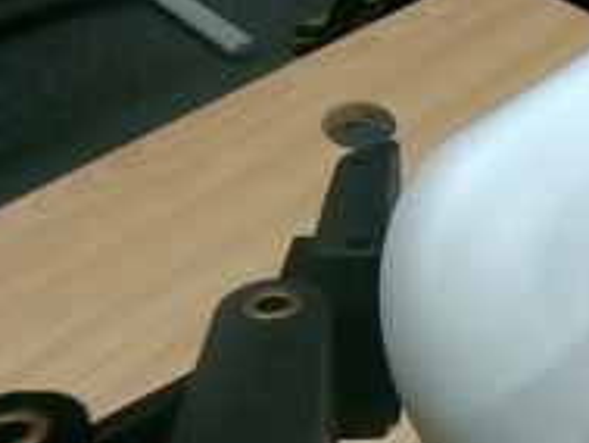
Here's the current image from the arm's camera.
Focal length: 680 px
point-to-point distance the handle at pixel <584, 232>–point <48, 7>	192 cm
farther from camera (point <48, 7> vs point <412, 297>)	point <48, 7>
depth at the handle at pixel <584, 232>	8 cm
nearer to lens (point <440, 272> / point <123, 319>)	point <440, 272>
